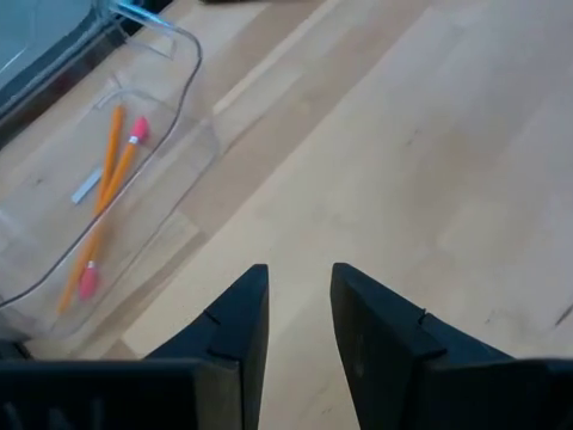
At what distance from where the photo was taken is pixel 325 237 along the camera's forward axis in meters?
0.319

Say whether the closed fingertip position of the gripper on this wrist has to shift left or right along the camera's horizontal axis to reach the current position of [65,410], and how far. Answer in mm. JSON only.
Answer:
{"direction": "left", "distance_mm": 24}

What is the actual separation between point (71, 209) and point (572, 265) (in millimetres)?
417

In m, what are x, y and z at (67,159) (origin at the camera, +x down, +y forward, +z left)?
(-0.055, 0.368, 0.217)

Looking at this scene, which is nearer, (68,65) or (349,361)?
(349,361)

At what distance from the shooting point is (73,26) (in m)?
0.412

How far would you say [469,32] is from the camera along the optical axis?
0.390 m

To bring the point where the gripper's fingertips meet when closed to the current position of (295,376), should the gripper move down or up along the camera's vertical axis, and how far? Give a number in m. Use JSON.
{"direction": "down", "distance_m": 0.097}

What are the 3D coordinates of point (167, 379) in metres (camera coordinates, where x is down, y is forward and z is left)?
(0.015, 0.034, 0.011)

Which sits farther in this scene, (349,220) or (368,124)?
(368,124)

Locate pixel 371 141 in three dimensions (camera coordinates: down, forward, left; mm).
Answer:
(-65, 351, -75)

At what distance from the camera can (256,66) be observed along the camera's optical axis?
0.395 meters

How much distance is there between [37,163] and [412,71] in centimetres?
37.8

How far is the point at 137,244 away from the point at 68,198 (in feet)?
0.293

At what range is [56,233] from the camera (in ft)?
1.108

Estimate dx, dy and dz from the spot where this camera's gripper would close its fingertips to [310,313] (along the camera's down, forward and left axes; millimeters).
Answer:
(55, 186, -15)

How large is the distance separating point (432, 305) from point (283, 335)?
4.45 inches

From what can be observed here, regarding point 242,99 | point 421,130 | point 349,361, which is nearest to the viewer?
point 349,361

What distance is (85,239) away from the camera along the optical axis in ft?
1.093

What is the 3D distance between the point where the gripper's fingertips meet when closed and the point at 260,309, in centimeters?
3.2

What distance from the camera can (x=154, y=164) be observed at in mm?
358

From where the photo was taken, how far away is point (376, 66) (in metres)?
0.383

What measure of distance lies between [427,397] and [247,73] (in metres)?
0.382

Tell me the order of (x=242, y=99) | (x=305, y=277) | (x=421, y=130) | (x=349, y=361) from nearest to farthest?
(x=349, y=361)
(x=305, y=277)
(x=421, y=130)
(x=242, y=99)

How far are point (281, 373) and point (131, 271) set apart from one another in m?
0.149

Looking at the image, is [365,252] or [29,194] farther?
[29,194]

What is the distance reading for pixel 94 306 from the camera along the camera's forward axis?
0.309 metres
